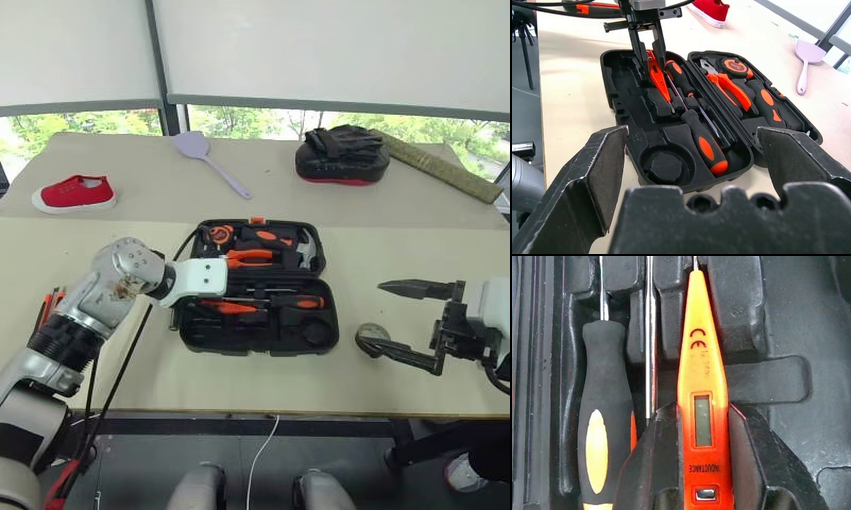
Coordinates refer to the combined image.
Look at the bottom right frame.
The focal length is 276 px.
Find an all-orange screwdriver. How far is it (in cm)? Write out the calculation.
Pixel: (702, 403)
Edges: (678, 397), (727, 396)
Size in the image = √((727 - 678)² + (397 - 396)²) = 49 px
Actual size ≈ 1.7 cm
Distance = focal length × actual size / size in the image = 276 × 1.7 / 49 = 9.6 cm
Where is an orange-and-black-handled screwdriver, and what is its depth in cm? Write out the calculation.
Pixel: (602, 430)
Edges: (582, 392), (631, 395)
Size in the image = √((631 - 582)² + (395 - 392)²) = 49 px
Actual size ≈ 2.0 cm
Distance = focal length × actual size / size in the image = 276 × 2.0 / 49 = 11.3 cm
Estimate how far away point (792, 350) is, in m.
0.110
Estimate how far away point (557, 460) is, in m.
0.109
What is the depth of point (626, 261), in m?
0.113
